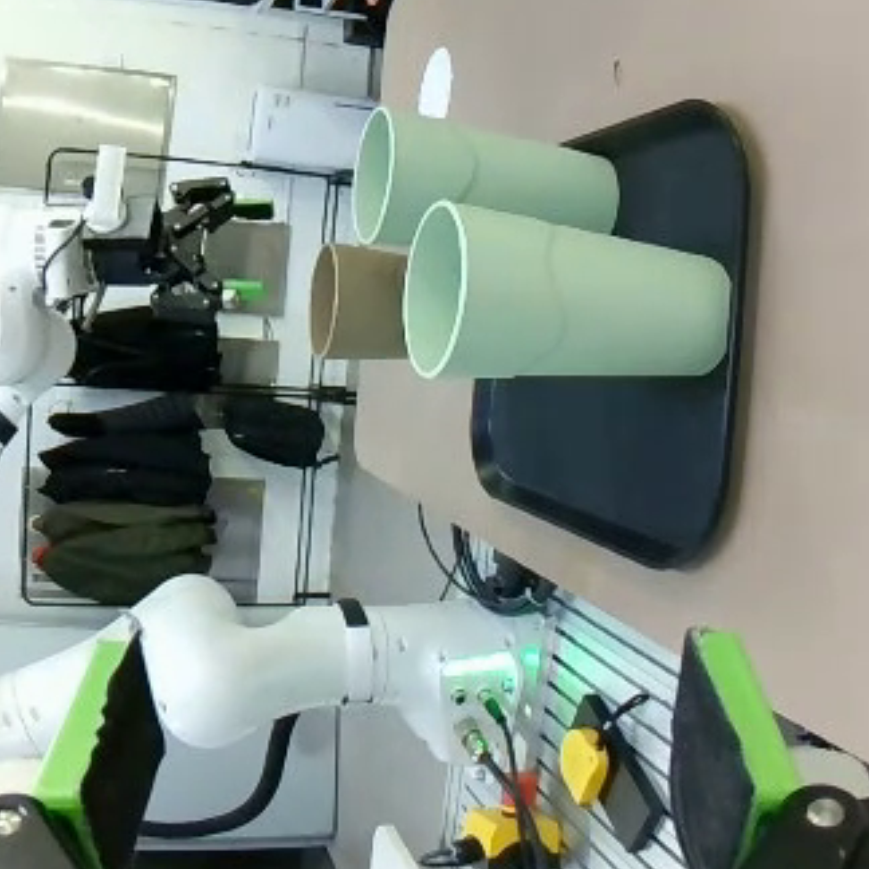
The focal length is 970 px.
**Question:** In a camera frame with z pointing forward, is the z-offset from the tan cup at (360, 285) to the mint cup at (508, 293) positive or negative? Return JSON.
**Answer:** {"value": "negative"}

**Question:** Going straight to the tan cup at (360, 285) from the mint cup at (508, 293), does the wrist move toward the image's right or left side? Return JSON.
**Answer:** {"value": "left"}

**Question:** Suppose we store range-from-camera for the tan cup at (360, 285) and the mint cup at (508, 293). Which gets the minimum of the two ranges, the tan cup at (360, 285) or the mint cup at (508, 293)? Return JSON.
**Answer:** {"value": "the mint cup"}

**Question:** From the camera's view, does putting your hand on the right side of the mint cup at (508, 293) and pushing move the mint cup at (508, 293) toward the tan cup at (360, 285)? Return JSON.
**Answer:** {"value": "yes"}

